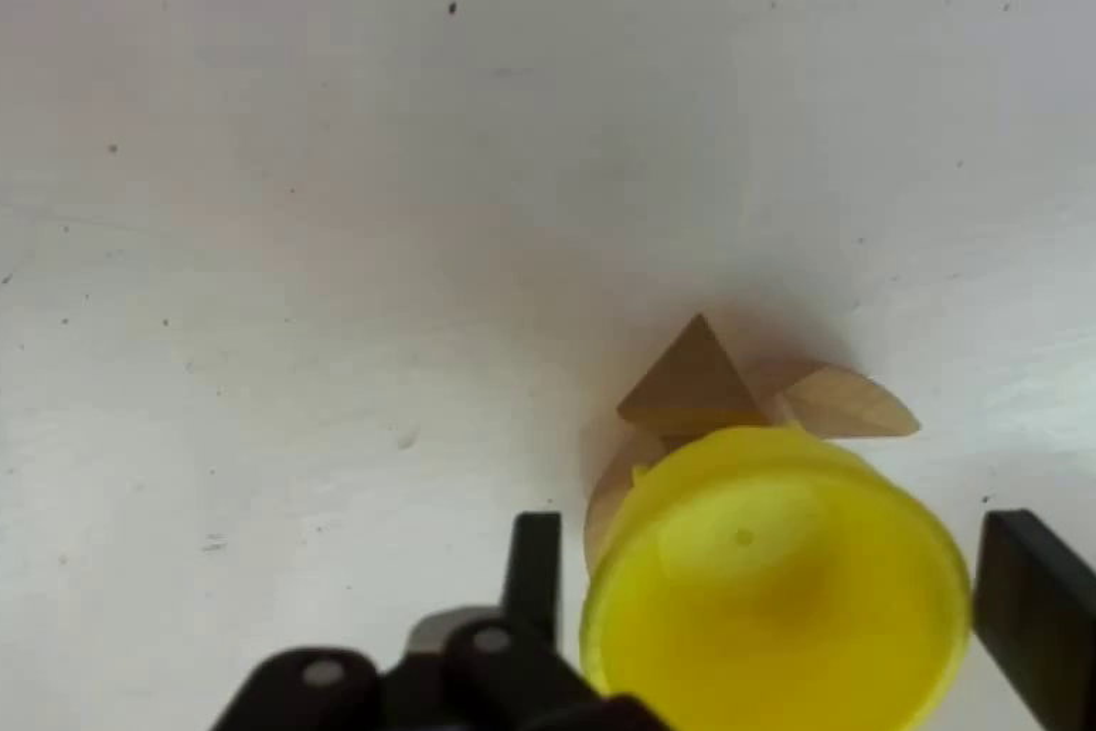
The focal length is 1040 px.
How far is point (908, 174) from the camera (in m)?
0.21
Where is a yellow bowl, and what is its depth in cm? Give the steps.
Location: (778, 690)
Endpoints: (626, 502), (929, 714)
Apparent size = √((929 - 626)² + (714 - 502)²) = 370 px
Real size ≈ 5.8 cm
Distance = focal length · real size / apparent size = 1040 · 5.8 / 370 = 16.3 cm
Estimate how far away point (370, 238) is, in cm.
21.1
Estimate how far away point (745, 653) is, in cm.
18.0
